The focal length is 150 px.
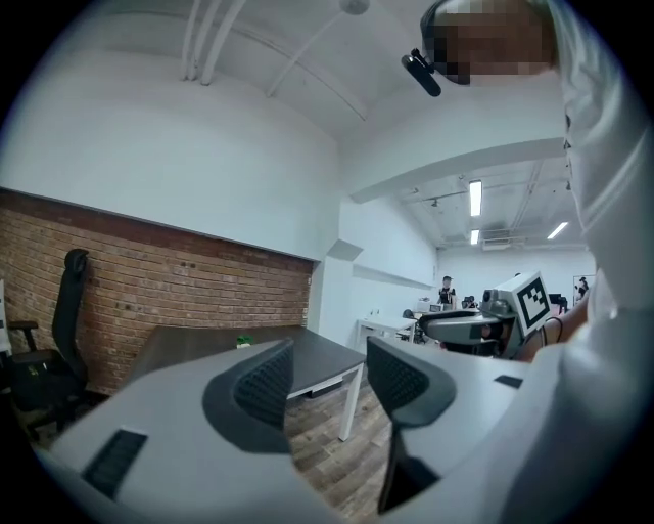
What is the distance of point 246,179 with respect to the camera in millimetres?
1043

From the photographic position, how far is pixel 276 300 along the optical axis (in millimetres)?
1321

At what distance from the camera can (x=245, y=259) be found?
1.164m

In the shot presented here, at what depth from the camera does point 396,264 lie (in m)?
2.642

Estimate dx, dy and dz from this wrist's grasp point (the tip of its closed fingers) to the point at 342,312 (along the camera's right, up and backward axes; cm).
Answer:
(15.7, -49.1, -148.8)

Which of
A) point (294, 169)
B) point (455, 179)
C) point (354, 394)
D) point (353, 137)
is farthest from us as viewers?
point (455, 179)

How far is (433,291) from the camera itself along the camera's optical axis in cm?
505.4

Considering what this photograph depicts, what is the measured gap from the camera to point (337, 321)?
1541 millimetres

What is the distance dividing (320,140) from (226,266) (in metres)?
1.743

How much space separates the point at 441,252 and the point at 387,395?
6.579m

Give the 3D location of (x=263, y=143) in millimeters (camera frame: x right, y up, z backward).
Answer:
(-574, 1056, -1120)

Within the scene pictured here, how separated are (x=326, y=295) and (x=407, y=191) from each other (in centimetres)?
257.1

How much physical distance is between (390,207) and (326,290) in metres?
2.145

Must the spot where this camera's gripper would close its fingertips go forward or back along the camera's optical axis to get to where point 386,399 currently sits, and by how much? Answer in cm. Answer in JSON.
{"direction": "back", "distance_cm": 4.5}

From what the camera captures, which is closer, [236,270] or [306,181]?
[236,270]

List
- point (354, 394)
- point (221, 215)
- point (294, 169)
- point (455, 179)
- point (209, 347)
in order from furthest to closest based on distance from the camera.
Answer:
point (455, 179)
point (294, 169)
point (221, 215)
point (354, 394)
point (209, 347)

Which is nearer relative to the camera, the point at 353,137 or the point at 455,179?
the point at 353,137

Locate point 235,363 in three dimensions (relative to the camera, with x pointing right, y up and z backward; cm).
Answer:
(-4.4, -4.9, -5.9)

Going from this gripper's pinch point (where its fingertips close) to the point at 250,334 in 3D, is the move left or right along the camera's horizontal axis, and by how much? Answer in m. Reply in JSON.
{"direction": "left", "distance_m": 0.571}

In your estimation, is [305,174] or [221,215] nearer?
[221,215]

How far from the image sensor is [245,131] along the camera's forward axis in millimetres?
1005

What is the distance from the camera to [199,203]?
82.5cm

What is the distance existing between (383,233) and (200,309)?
248.2 cm

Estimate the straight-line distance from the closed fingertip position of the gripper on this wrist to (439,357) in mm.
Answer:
71

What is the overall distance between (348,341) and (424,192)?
116.25 inches

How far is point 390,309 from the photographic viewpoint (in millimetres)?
2743

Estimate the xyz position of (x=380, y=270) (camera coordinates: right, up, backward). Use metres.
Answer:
(0.797, -0.132, -2.234)
